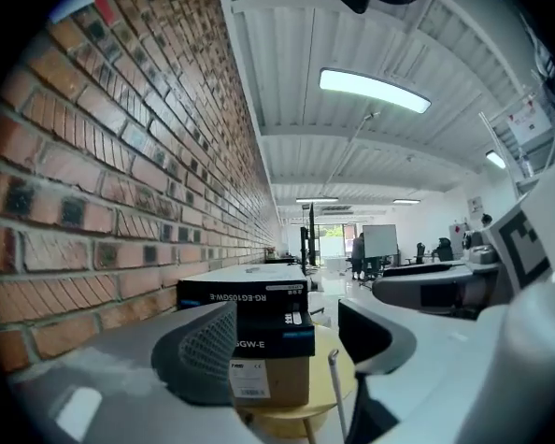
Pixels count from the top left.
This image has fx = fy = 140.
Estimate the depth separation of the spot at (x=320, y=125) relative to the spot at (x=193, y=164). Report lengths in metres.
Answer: 1.32 m
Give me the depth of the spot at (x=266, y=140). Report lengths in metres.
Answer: 2.14 m
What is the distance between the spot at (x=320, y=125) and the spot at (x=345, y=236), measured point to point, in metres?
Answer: 3.08 m
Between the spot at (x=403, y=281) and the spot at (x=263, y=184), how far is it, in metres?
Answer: 2.12 m
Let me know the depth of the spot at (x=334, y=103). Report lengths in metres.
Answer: 1.39 m
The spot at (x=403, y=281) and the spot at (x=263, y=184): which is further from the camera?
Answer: the spot at (x=263, y=184)
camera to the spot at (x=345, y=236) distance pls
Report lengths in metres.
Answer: 3.85 m
